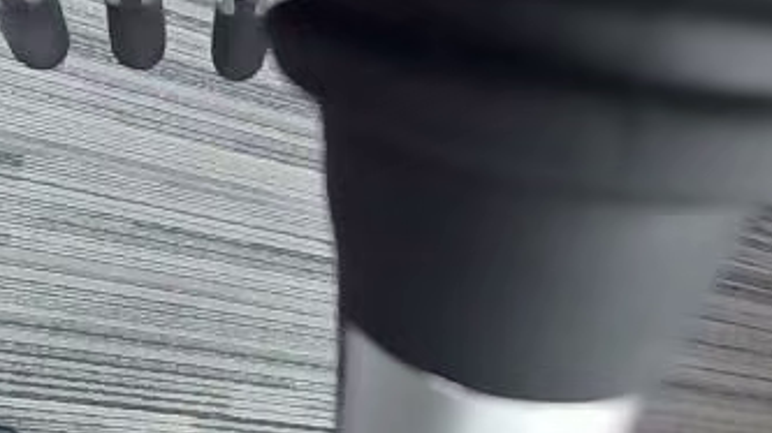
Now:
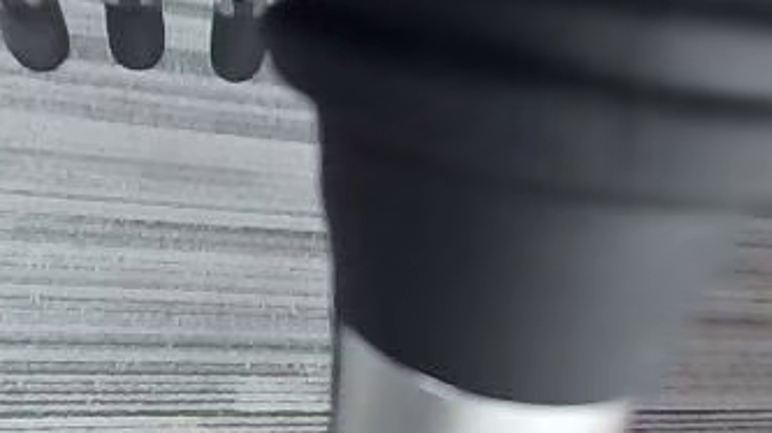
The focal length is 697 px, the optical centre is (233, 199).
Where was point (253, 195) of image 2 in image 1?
[264, 214]
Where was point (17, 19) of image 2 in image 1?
on the gripper
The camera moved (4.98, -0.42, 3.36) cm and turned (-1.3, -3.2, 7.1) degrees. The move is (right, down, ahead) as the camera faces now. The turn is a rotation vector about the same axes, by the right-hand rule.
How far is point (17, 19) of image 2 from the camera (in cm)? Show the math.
In image 1: it moves with the camera, so can't triangulate
Depth by eye ≈ 15.4 cm
